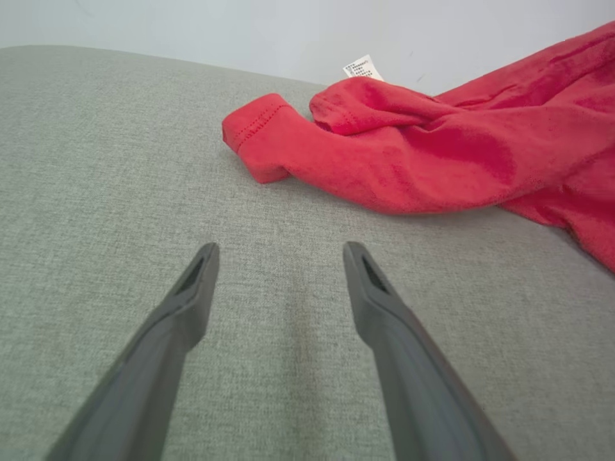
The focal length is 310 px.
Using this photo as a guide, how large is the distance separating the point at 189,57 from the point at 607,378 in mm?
601

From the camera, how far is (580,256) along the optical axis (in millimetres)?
212

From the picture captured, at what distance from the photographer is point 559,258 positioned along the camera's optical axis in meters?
0.20

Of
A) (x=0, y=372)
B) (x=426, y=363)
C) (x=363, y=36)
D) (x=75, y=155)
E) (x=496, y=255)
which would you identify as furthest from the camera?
(x=363, y=36)

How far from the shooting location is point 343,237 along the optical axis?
0.17m

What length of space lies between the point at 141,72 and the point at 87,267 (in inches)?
9.21

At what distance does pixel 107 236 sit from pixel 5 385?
0.232ft

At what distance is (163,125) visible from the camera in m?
0.21

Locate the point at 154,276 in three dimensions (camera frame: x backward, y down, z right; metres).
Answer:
(-0.133, 0.021, -0.069)

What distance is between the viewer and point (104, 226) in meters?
0.14

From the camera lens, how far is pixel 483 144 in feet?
0.66

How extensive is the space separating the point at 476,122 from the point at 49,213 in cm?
24.9

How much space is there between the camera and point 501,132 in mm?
199

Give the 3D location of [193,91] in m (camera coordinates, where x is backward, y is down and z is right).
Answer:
(-0.263, -0.120, -0.099)

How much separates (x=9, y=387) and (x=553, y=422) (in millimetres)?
218

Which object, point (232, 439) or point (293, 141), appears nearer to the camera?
point (232, 439)

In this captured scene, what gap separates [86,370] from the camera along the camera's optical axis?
0.10m

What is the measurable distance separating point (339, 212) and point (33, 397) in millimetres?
163

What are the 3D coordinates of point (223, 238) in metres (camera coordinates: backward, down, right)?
(-0.155, 0.004, -0.042)

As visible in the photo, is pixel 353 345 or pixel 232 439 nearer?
pixel 232 439

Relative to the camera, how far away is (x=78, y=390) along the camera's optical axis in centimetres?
9.9

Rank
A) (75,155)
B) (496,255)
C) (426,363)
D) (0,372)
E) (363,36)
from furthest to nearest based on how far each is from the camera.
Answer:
(363,36), (496,255), (75,155), (0,372), (426,363)

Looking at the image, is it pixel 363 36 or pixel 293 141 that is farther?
pixel 363 36
